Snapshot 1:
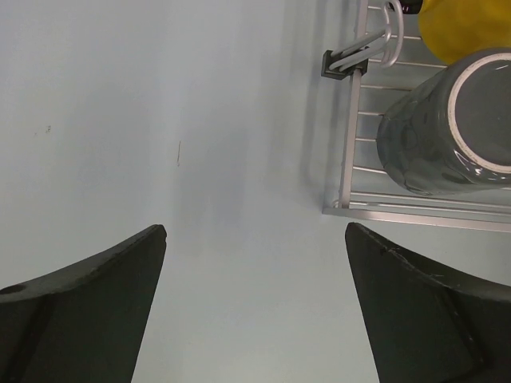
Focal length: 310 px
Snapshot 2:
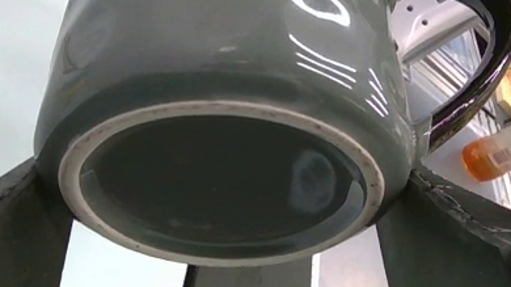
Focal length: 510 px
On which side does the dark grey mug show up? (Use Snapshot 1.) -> right
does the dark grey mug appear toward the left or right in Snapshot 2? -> left
